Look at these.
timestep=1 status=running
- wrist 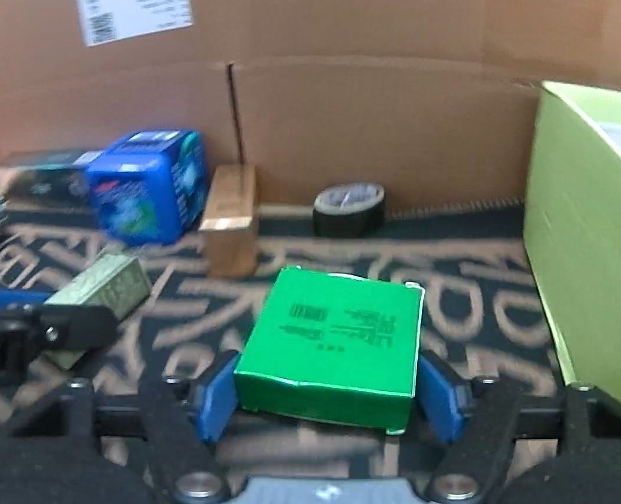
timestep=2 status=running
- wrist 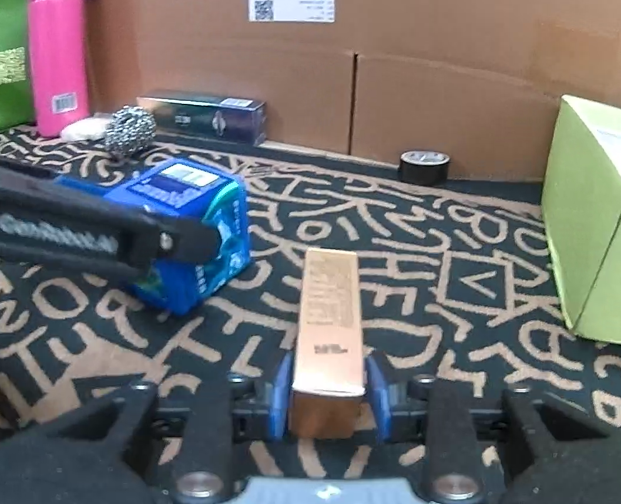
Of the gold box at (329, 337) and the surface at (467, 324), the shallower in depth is the gold box at (329, 337).
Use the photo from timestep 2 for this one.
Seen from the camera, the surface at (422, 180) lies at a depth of 0.340m.
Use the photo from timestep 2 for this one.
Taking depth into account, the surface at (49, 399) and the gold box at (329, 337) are 0.126m apart.
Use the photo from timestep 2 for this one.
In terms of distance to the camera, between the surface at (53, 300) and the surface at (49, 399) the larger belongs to the surface at (53, 300).
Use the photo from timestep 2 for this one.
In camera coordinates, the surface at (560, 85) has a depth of 0.286m.
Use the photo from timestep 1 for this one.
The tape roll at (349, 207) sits 0.241m from the camera.
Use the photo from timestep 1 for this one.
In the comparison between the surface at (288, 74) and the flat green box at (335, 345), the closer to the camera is the flat green box at (335, 345).
